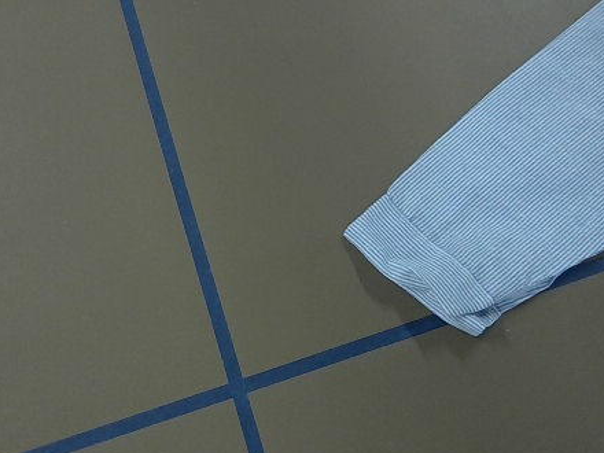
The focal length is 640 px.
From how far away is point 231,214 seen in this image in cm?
46.4

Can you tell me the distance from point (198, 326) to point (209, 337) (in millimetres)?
11

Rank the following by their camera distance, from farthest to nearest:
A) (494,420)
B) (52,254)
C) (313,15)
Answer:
1. (313,15)
2. (52,254)
3. (494,420)

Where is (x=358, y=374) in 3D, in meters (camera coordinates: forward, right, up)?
(0.433, 0.038, -0.099)

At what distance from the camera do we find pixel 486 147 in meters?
0.465

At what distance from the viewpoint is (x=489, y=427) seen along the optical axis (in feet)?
1.381

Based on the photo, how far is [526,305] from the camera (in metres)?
0.440

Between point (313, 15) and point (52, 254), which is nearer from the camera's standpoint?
point (52, 254)

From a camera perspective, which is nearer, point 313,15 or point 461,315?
point 461,315

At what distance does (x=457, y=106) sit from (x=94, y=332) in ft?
1.018

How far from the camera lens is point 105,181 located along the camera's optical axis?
1.556 feet

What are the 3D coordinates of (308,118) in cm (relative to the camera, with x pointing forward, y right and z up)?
(47.9, 0.5, 8.1)

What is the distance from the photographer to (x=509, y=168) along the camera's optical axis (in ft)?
1.508

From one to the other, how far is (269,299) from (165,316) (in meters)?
0.074

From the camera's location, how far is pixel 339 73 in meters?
0.487

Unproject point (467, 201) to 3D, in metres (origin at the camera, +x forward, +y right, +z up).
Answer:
(0.456, 0.118, 0.018)

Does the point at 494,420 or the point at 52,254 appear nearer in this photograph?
the point at 494,420

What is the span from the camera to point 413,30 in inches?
19.39

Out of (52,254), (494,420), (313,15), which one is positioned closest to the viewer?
(494,420)

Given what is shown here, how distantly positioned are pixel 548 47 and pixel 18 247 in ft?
1.384

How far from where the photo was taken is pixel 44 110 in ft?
1.610

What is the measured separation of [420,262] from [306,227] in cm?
8.4

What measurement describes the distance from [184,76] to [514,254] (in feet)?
0.912
